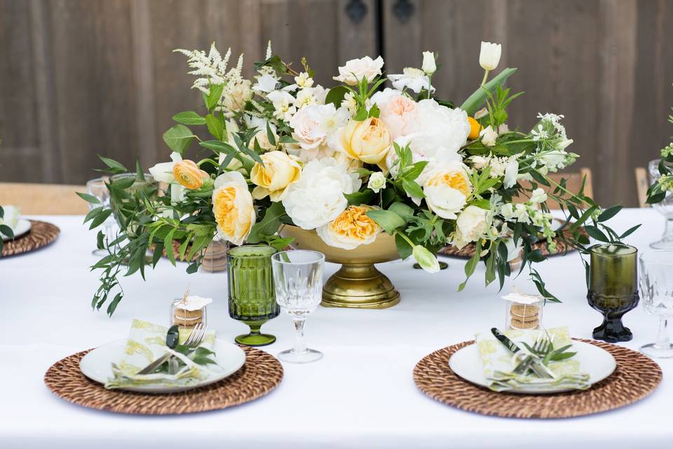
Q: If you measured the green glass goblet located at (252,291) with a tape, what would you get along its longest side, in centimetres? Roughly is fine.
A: about 15cm
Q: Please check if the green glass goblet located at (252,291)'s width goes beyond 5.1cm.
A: yep
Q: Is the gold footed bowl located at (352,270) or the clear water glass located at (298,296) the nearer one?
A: the clear water glass
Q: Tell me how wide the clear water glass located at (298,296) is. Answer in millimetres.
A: about 65mm
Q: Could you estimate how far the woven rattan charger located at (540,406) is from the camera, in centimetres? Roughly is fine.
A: about 176cm
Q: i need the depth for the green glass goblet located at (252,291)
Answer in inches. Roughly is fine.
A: about 81in
